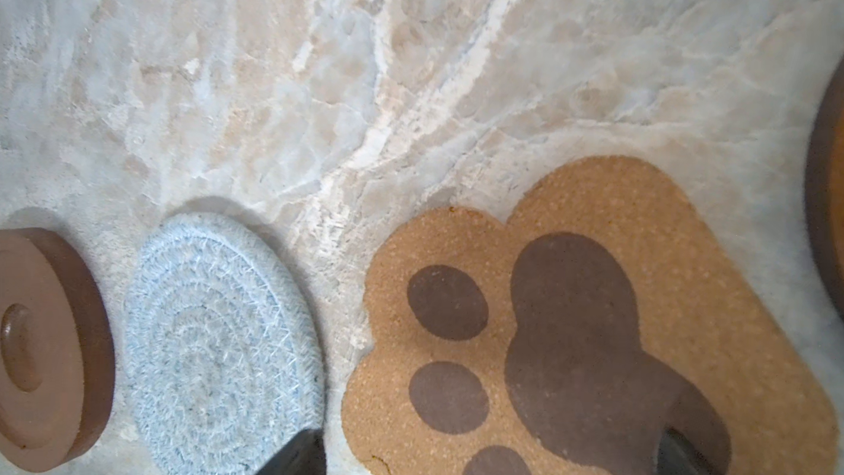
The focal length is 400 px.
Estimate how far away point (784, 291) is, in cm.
9.2
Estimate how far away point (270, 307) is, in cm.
13.9
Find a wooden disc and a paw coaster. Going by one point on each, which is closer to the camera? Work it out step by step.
Wooden disc: at (34, 337), depth ≈ 19.4 cm
Paw coaster: at (572, 327), depth ≈ 10.3 cm
Depths: 10.3 < 19.4
Closer: paw coaster
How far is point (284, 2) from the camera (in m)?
0.14
